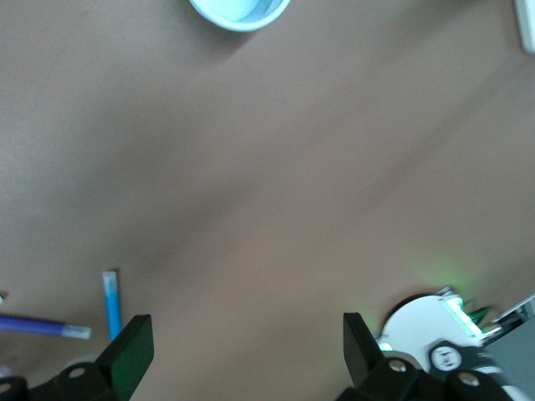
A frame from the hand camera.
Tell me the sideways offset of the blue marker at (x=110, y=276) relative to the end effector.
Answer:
left 20.0 cm
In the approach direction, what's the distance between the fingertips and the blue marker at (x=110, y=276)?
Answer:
26.5 cm
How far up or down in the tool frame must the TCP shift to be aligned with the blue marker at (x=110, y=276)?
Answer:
down 7.1 cm
